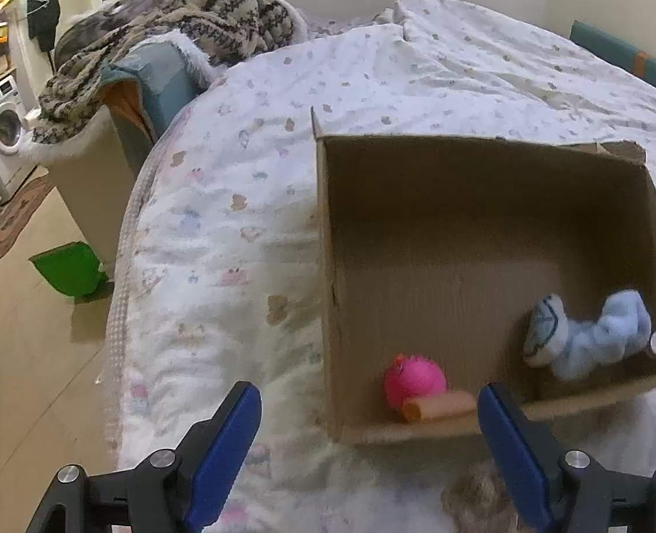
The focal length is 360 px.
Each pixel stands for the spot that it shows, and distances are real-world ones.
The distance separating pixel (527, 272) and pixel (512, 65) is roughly 96.2cm.
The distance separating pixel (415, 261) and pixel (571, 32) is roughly 159.0cm.
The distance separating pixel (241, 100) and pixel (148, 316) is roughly 38.7cm.
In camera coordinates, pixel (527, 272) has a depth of 28.5cm.
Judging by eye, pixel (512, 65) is 88.6cm from the camera.
